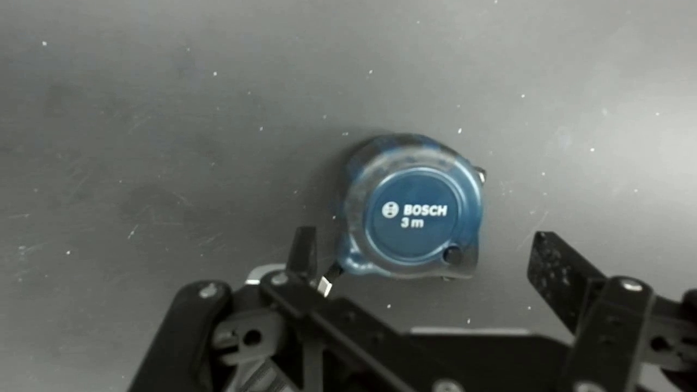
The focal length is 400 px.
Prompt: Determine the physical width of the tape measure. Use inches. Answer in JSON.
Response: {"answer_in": 2.3}

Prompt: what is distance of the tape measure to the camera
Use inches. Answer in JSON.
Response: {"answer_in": 6.2}

